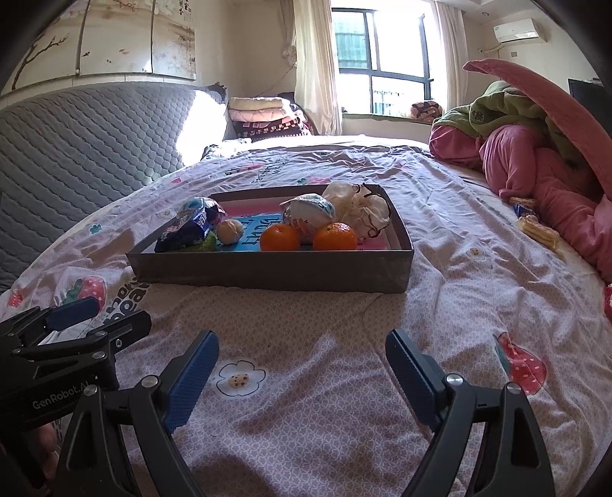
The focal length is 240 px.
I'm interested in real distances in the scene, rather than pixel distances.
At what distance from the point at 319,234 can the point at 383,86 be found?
3739mm

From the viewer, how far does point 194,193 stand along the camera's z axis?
49.1 cm

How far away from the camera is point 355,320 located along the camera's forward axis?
16.2 cm

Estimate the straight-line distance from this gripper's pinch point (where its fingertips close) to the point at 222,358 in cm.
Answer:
6.8

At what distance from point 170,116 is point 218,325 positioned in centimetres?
131.9

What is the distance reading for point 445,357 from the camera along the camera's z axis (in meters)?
0.123

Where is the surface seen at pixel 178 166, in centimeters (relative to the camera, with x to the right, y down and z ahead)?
(-66.2, -53.7, 103.5)

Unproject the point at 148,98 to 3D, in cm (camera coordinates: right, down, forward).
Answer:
(-77.0, -84.4, 74.1)

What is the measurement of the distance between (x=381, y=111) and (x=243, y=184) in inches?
133.91

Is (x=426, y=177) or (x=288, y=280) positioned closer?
(x=288, y=280)

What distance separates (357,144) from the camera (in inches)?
39.62

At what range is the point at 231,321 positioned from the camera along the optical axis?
0.565 feet

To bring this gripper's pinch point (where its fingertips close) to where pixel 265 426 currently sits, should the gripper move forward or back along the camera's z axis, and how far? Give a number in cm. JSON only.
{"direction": "back", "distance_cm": 2.6}

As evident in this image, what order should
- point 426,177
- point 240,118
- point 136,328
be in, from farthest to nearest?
point 240,118 > point 426,177 > point 136,328

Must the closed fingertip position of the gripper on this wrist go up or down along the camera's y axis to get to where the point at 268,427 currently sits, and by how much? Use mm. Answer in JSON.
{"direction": "down", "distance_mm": 49}

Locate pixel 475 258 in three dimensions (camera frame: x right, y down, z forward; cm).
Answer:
(19.4, -1.0, 21.4)

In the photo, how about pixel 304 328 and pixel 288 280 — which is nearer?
pixel 304 328

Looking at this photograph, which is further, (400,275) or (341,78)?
(341,78)

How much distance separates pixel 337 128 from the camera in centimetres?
232.0

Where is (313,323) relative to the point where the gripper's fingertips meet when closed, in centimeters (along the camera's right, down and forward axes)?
(0.6, 0.4, 3.6)

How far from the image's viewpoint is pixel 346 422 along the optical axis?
4.11 inches

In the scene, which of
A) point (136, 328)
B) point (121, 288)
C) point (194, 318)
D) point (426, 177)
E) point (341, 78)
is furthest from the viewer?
point (341, 78)

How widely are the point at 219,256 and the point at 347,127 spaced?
286.8 centimetres

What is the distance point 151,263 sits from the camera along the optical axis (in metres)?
0.216

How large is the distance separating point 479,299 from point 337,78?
9.307ft

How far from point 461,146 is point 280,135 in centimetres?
149.9

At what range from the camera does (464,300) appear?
167 millimetres
